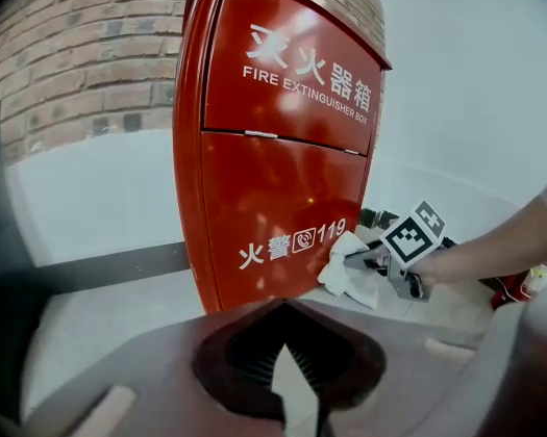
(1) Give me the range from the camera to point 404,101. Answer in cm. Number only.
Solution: 50.9
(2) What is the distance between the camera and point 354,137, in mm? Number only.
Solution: 226
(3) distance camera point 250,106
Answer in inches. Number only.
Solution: 5.4
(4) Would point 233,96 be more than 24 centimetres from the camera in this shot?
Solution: No.
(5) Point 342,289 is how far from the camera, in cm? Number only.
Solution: 32.6
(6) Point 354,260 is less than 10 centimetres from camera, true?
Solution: No.
